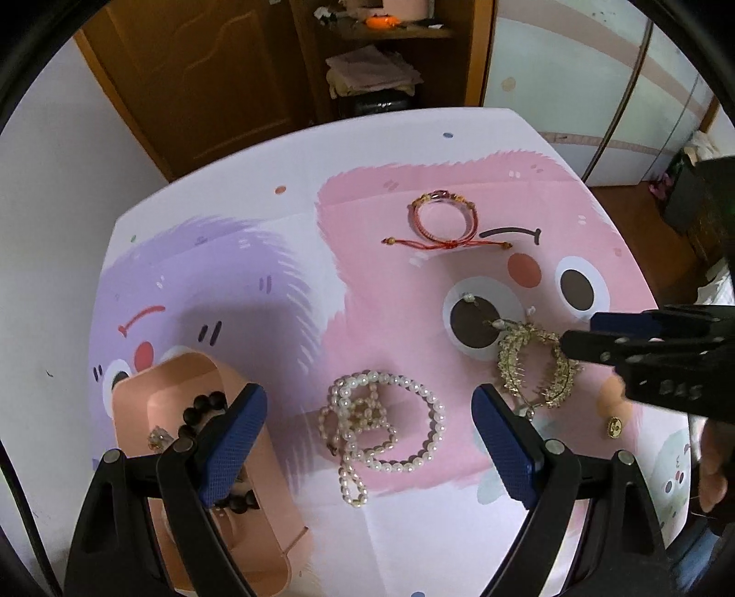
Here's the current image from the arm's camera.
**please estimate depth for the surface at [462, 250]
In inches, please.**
about 8.9 in

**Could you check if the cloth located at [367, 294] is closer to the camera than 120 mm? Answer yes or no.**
no

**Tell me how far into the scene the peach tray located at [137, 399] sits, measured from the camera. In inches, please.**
about 7.1 in

